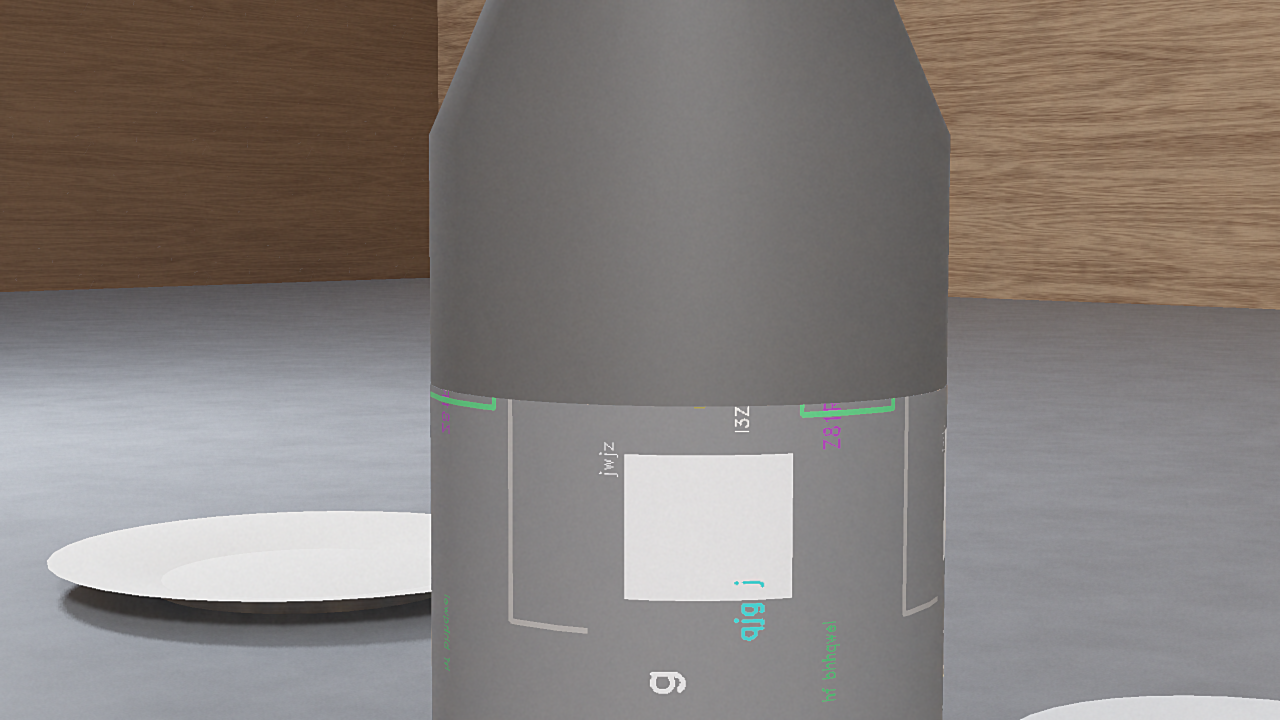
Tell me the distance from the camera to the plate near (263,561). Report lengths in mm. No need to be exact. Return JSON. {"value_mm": 934}
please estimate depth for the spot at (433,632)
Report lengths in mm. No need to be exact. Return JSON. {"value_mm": 279}
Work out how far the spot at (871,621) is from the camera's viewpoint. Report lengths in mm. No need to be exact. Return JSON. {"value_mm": 258}
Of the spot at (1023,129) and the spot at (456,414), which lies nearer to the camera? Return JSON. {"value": "spot at (456,414)"}
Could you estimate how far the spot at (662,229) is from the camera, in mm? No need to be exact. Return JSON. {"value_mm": 246}
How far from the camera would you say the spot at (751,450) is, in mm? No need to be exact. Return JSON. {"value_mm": 248}
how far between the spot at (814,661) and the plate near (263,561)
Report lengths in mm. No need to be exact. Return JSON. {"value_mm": 713}
